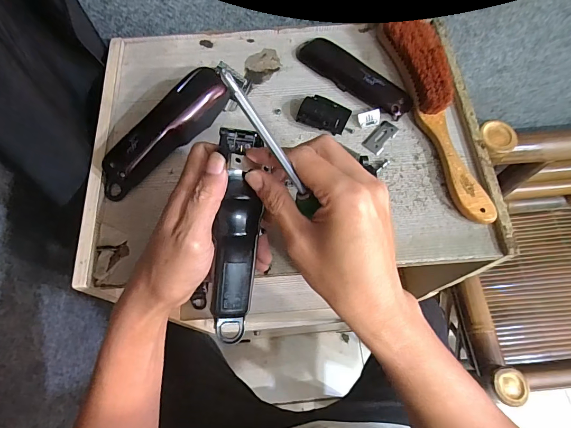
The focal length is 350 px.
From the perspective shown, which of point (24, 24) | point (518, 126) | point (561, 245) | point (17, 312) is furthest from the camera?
point (561, 245)

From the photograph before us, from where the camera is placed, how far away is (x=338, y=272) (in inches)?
9.16

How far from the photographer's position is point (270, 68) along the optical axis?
1.347ft

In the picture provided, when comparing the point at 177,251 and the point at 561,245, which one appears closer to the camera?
the point at 177,251

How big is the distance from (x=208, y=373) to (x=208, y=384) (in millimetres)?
19

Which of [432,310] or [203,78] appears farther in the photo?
[432,310]

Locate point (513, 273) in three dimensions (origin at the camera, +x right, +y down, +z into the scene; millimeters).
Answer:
(588, 155, 913)

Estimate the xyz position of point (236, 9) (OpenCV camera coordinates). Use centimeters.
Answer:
(-6.2, -25.7, 44.5)

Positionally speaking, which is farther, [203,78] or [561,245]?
[561,245]

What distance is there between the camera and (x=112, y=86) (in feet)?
1.288

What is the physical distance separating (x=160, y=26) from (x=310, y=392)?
39.45 inches

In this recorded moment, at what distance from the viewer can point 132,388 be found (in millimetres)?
285

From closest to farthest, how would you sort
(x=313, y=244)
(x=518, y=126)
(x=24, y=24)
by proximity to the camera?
(x=313, y=244) < (x=24, y=24) < (x=518, y=126)

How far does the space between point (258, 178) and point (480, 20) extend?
0.436 metres

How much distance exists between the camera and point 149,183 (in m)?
0.357

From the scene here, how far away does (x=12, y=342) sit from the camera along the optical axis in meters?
0.483

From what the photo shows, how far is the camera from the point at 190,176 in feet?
0.906

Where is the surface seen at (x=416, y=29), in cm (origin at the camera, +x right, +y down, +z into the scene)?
(14.1, -19.9, 38.1)

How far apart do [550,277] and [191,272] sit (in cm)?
98.0

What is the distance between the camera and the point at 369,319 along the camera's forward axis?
0.241 m

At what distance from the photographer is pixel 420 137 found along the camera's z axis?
37.2 centimetres

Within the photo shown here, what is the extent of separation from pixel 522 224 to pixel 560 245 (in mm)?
104

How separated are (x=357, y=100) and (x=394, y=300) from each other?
0.769ft
